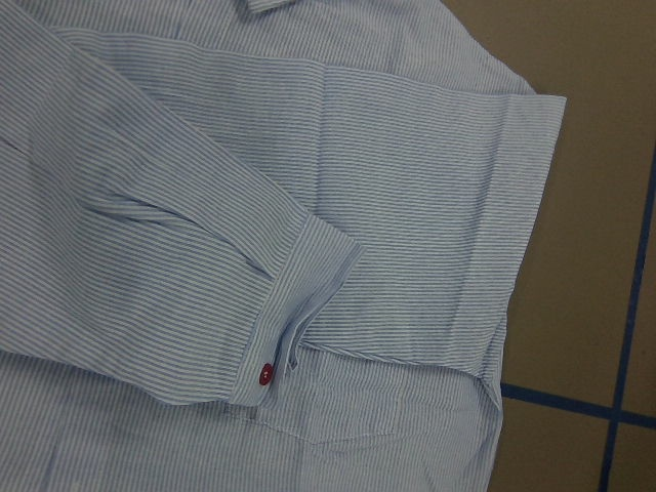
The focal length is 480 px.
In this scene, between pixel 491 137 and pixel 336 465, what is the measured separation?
10.10 inches

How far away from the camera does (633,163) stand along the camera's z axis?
0.41 m

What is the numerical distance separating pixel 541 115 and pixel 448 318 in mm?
180

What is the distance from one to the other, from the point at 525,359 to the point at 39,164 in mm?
345

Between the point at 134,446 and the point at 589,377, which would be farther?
the point at 589,377

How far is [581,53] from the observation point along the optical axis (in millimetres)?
394

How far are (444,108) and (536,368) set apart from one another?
208 millimetres

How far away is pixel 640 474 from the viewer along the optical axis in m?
0.40

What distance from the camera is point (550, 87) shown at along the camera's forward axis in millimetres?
381

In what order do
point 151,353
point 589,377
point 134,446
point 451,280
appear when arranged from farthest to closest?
point 589,377
point 451,280
point 134,446
point 151,353

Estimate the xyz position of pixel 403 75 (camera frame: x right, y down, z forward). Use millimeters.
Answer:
(53, -122, 335)

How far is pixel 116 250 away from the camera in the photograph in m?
0.24

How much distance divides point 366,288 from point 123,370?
0.15 meters

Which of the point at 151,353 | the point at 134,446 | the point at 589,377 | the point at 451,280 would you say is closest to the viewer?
the point at 151,353

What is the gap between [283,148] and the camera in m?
0.30

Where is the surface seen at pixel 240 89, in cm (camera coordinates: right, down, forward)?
(-5.5, -9.9, 29.6)

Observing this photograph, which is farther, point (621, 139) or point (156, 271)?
point (621, 139)

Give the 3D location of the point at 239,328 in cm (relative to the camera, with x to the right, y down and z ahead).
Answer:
(-4.9, 4.4, 26.2)

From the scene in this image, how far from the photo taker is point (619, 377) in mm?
391

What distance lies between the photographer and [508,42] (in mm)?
368

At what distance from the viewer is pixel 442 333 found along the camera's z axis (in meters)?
0.33

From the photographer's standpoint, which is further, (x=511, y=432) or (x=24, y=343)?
(x=511, y=432)

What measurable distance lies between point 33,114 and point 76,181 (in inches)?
2.03
